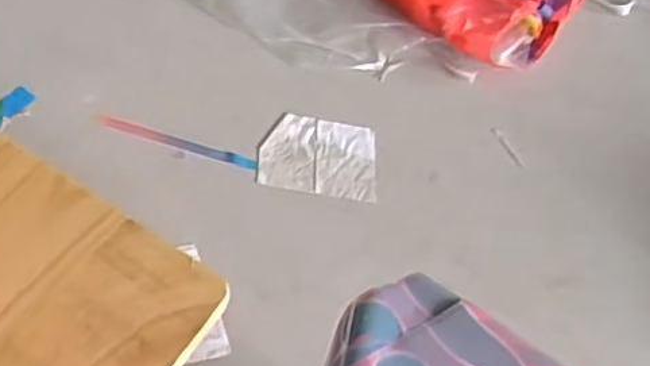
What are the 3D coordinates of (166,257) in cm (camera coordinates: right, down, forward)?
(-11.6, 5.4, 55.3)

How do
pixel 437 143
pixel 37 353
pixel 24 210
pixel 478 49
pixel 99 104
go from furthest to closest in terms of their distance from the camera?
pixel 478 49 > pixel 437 143 > pixel 99 104 > pixel 24 210 > pixel 37 353

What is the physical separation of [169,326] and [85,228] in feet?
0.317

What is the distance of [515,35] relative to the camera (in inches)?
60.29

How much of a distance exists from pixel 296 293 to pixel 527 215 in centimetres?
41.8

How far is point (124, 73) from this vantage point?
1.260 metres

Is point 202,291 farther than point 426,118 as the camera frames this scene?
No

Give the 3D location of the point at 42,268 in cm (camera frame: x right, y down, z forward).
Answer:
(-19.7, 5.9, 51.7)

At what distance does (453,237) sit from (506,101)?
0.341 m

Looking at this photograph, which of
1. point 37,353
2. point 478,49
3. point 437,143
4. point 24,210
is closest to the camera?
point 37,353

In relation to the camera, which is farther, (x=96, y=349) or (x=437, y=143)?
(x=437, y=143)

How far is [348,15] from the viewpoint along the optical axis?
1517mm

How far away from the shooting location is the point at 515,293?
48.35 inches

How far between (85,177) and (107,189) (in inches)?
1.54

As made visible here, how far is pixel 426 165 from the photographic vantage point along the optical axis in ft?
4.395

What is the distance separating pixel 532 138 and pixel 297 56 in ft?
1.413

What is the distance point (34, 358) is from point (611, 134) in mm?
1251

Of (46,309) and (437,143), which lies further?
(437,143)

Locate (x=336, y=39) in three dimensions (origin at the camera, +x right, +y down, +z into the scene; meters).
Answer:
(0.016, -0.263, 1.458)

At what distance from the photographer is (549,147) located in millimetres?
1420

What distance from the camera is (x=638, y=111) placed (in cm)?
157.1

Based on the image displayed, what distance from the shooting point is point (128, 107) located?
1.238 m

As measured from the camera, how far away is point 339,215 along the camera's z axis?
3.929 feet
